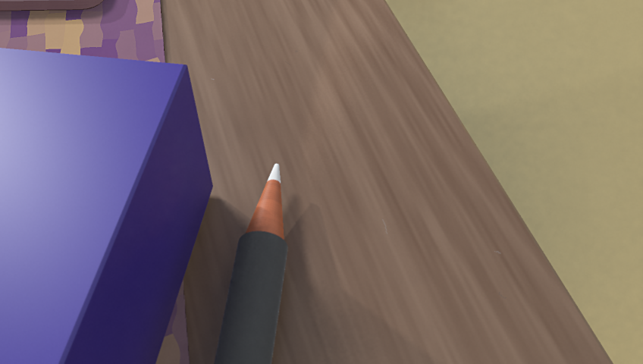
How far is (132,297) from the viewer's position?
0.188m

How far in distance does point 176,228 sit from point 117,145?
0.127 ft

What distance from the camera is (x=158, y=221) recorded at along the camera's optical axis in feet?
0.661

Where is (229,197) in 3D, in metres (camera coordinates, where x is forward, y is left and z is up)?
(0.258, 0.034, -0.006)

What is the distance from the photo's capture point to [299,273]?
0.775 ft

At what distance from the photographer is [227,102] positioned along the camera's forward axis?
0.950 ft

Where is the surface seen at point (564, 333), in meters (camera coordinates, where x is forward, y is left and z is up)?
(0.220, -0.076, -0.047)

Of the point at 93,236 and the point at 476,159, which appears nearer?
the point at 93,236

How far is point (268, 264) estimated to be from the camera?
22.0 centimetres

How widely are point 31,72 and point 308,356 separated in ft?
0.395

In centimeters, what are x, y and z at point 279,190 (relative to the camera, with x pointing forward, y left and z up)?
(24.6, 1.5, -0.3)

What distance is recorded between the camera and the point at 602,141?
154.6 centimetres

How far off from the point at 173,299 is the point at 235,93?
102 millimetres

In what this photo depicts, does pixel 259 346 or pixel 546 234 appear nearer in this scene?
pixel 259 346

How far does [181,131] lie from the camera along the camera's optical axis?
21.4cm

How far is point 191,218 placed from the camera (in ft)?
0.768

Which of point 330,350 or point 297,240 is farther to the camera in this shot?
point 297,240

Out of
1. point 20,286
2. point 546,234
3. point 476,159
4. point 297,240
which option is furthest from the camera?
point 546,234

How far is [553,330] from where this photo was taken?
0.221m

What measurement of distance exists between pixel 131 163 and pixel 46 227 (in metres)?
0.027

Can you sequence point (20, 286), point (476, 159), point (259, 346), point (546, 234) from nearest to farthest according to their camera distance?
point (20, 286) < point (259, 346) < point (476, 159) < point (546, 234)

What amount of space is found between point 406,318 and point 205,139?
0.354 ft

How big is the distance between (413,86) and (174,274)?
132 mm
